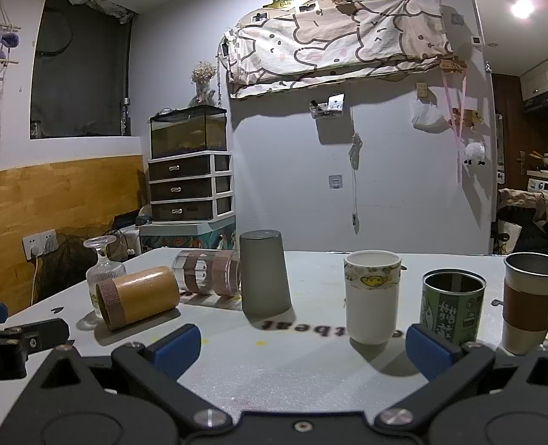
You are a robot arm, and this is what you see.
Input: Distance of the green tin from the lens? [inches]
Output: ~10.5 inches
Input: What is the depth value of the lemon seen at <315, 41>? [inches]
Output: I can't spot any lemon.
Input: Locate a sleeved cup with one point.
Output: <532, 302>
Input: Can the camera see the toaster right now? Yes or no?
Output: No
Input: Where in the image do you see a white cup, and how far from the camera (in inches)?
Output: <372, 297>, 12.3 inches
